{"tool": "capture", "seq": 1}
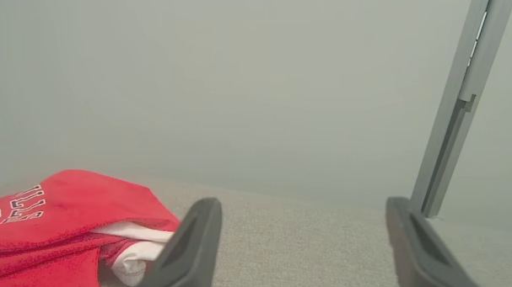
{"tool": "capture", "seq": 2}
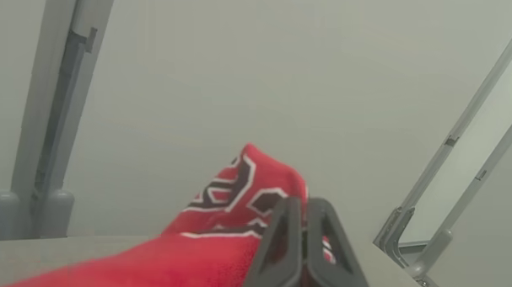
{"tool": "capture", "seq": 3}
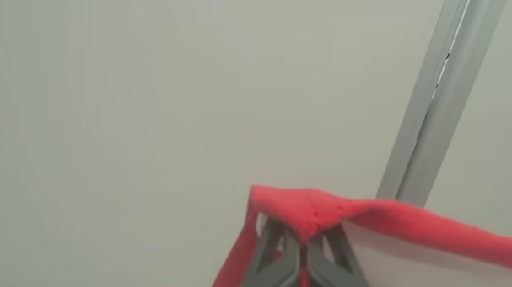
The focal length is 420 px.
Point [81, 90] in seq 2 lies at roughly 24.9 inches from the camera.
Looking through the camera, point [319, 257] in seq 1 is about 15.3 inches away.
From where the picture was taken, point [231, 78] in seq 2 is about 28.8 inches away.
